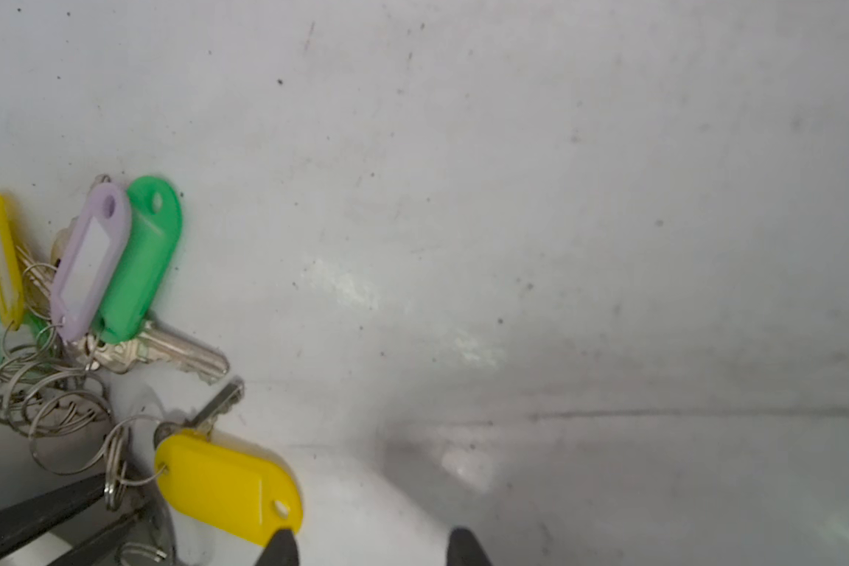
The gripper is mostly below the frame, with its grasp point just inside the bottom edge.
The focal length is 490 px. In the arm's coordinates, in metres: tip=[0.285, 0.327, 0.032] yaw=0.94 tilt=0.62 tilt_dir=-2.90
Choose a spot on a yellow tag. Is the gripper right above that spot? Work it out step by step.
Yellow tag: at (222, 486)
Where the gripper would land: (404, 512)
Gap right in the image ~ -0.051 m
Gap up in the image ~ -0.004 m
Image right, in the arm's axes = (cos(yaw), sin(yaw)) = (cos(0.94), sin(0.94)) = (0.590, 0.808)
Image up, in the arm's axes = (-sin(yaw), cos(yaw)) = (-0.808, 0.590)
Move = gap right * image right + gap up * image up = -0.051 * (0.590, 0.808) + (-0.004) * (-0.808, 0.590) = (-0.027, -0.044) m
New position = tip + move = (0.285, 0.327) + (-0.027, -0.044) = (0.258, 0.283) m
Distance to move = sqrt((-0.027)**2 + (-0.044)**2) = 0.052 m
Lined up (within 0.02 m)? 0.052 >= 0.02, so no
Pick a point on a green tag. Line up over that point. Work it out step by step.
Green tag: at (153, 197)
Where the gripper would land: (404, 512)
Gap right in the image ~ -0.075 m
Gap up in the image ~ 0.068 m
Image right, in the arm's axes = (cos(yaw), sin(yaw)) = (cos(0.94), sin(0.94)) = (0.590, 0.808)
Image up, in the arm's axes = (-sin(yaw), cos(yaw)) = (-0.808, 0.590)
Move = gap right * image right + gap up * image up = -0.075 * (0.590, 0.808) + 0.068 * (-0.808, 0.590) = (-0.099, -0.020) m
New position = tip + move = (0.285, 0.327) + (-0.099, -0.020) = (0.186, 0.307) m
Distance to move = sqrt((-0.099)**2 + (-0.020)**2) = 0.101 m
Lined up before the move (within 0.02 m)? 0.101 >= 0.02, so no
